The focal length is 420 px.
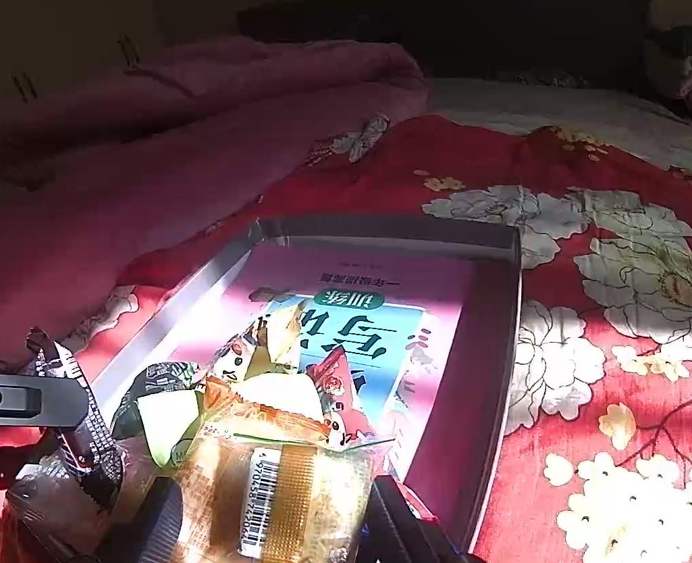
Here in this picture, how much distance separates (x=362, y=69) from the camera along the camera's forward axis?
2.858 ft

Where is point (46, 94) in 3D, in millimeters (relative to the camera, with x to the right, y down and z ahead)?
(-581, -439, 641)

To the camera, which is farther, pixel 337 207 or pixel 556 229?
pixel 337 207

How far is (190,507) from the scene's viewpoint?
0.352 feet

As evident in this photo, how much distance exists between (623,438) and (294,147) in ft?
1.767

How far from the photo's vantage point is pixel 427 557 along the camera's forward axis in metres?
0.072

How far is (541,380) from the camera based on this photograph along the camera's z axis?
0.662 feet

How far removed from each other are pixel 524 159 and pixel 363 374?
439 millimetres

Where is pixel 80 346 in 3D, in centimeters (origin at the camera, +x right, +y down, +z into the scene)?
(-25.0, 5.1, 33.1)

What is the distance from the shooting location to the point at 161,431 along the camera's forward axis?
148 mm

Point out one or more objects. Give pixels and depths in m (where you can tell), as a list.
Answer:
- clear-wrapped yellow cake (283, 499)
- pink blanket (161, 161): 0.502 m

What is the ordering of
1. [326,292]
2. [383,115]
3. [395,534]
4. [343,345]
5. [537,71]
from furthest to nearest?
[537,71] > [383,115] > [326,292] > [343,345] > [395,534]

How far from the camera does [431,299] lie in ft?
0.899

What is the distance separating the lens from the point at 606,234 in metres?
0.310

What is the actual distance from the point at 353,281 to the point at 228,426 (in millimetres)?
189

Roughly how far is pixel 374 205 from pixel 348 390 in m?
0.268

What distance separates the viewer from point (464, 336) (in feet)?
0.780

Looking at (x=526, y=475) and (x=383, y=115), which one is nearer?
(x=526, y=475)
